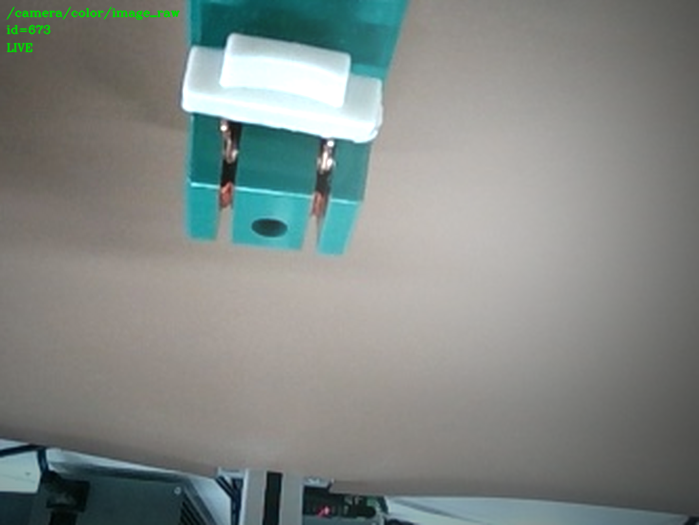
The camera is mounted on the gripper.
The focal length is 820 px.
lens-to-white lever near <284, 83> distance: 14.6 cm.
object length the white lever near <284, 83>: 3.6 cm.
